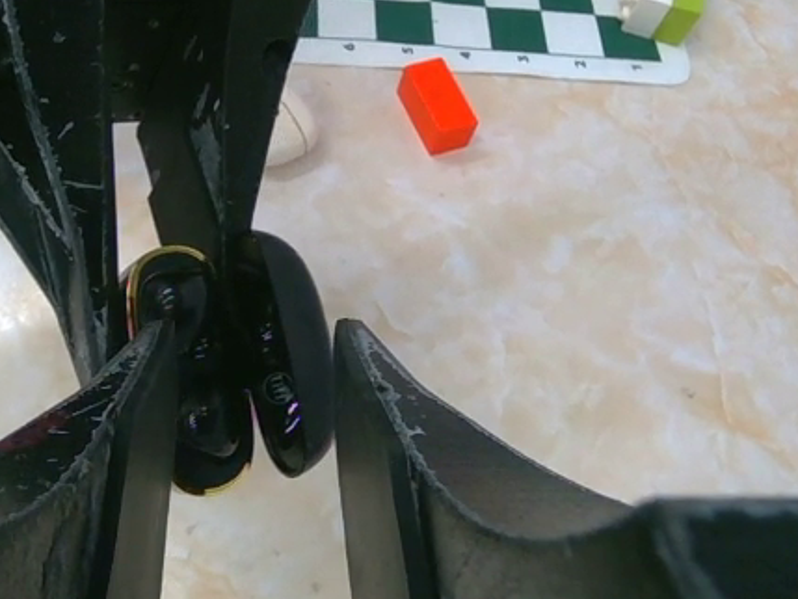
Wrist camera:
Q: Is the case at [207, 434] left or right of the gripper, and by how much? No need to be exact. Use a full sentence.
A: Centering the tool tip on the case calls for a sideways translation of 11 millimeters to the left.
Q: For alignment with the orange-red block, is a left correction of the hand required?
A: no
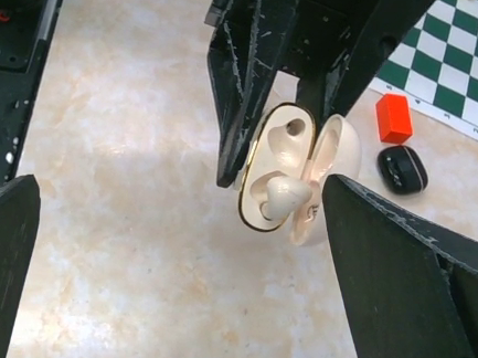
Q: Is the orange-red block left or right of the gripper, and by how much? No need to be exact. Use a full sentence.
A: Centering the tool tip on the orange-red block calls for a sideways translation of 217 millimeters to the right.
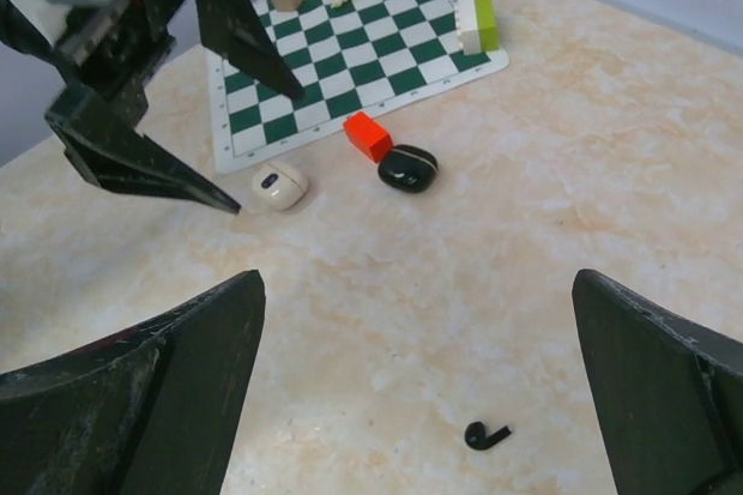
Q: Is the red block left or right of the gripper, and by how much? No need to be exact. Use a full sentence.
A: Centering the tool tip on the red block calls for a sideways translation of 60 millimeters to the left.
